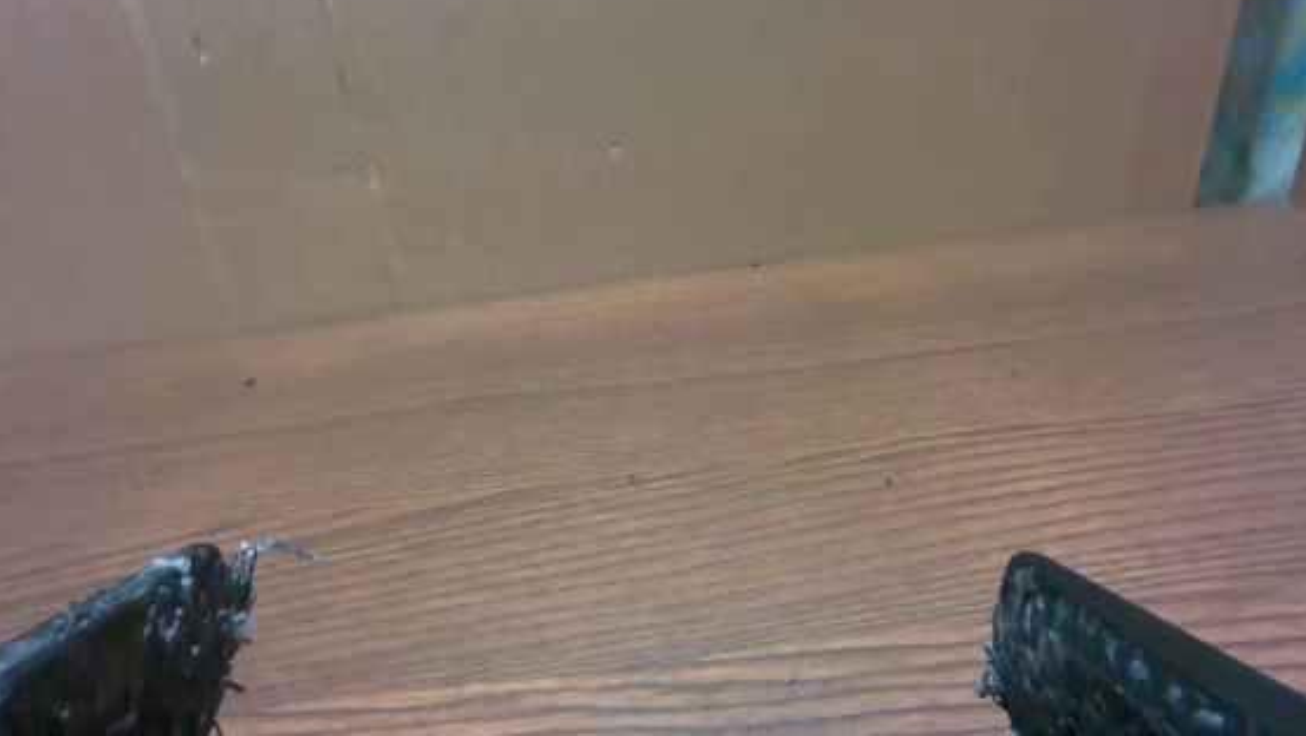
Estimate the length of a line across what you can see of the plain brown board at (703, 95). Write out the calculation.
Physical size: about 65.9 cm
Edges: (357, 95), (1215, 95)
Apparent size = 1215 - 357 = 858 px
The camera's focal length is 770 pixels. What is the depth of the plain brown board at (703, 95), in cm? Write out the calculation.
Distance from the camera = focal length * physical size / apparent size = 770 * 65.9 / 858 = 59.1 cm
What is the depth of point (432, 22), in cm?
55.5
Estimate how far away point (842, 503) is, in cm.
36.9
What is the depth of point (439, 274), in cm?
63.4
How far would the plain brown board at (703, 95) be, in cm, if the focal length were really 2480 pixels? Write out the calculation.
Distance from the camera = focal length * physical size / apparent size = 2480 * 65.9 / 858 = 190.5 cm
